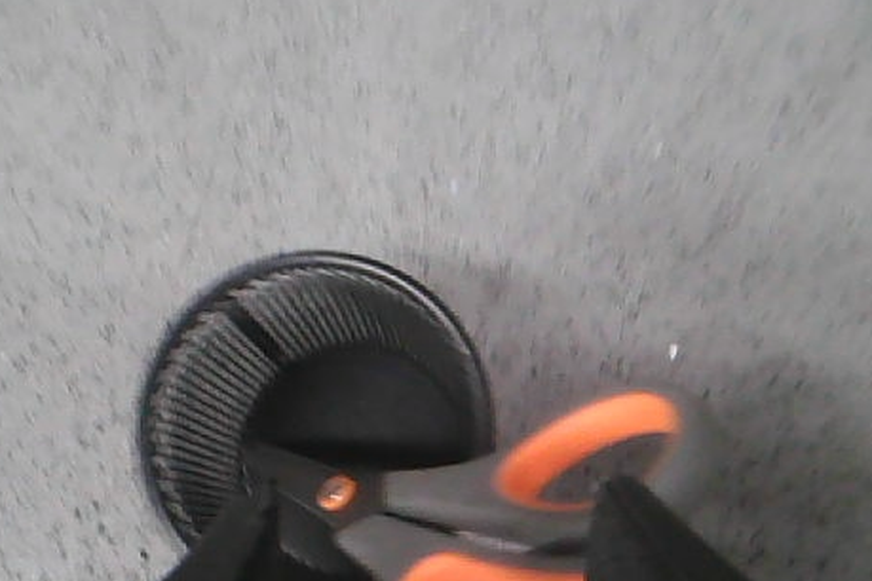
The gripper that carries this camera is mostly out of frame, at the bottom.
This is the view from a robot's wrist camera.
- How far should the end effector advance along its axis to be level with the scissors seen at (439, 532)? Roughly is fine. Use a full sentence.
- The approach depth from the fingertips to the scissors seen at (439, 532) is about 67 mm.
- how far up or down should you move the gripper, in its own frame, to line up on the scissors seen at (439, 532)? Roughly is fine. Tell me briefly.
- Shift 42 mm down.
